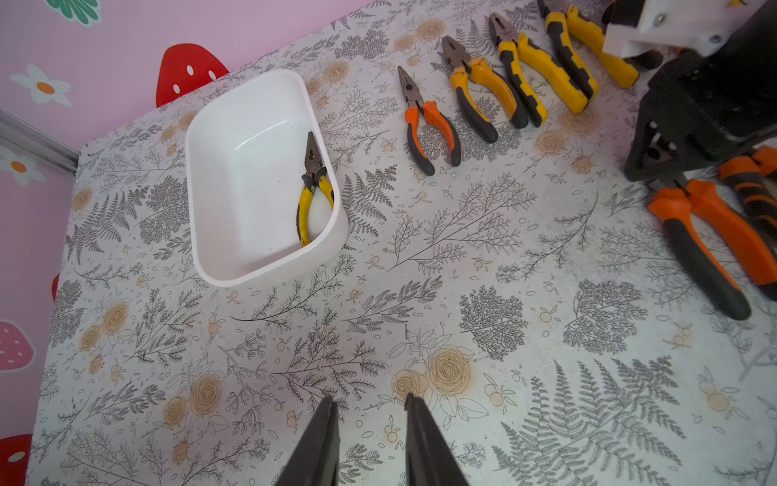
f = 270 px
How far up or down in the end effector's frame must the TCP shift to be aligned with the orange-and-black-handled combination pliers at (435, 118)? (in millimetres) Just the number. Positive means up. 75
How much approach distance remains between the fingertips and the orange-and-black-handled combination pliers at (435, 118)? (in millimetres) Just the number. 273
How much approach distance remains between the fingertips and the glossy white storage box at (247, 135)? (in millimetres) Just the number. 330
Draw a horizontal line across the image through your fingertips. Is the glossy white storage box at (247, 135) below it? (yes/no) No.
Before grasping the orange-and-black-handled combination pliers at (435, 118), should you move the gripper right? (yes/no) Yes.
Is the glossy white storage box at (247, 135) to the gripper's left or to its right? left
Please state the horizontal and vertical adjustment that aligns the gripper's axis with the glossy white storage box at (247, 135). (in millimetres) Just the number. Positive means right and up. (-178, 54)
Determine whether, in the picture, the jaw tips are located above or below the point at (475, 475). Above.
